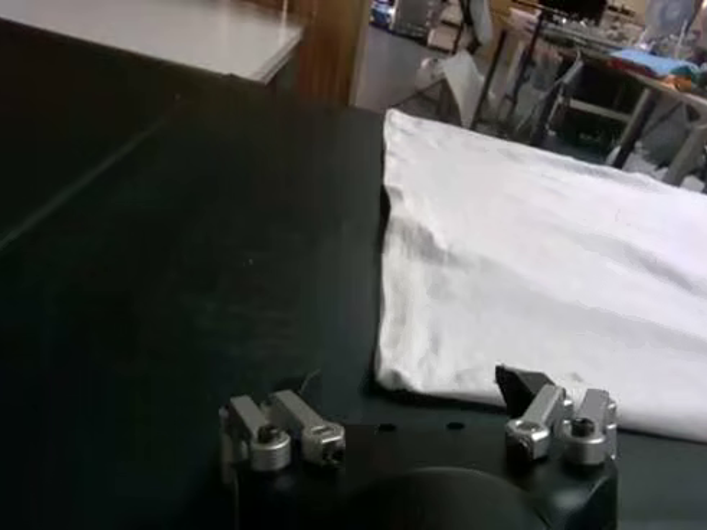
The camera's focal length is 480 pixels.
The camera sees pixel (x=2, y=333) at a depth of 0.24 metres.
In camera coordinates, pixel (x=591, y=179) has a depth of 0.57 metres.
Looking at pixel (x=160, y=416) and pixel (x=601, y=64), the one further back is pixel (x=601, y=64).
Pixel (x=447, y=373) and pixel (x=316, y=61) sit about 1.03 metres from each other.
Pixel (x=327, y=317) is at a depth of 0.29 metres.
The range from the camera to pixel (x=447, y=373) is 0.26 metres.
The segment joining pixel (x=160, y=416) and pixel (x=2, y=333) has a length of 0.09 metres.
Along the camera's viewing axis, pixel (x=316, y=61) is 1.12 metres out.
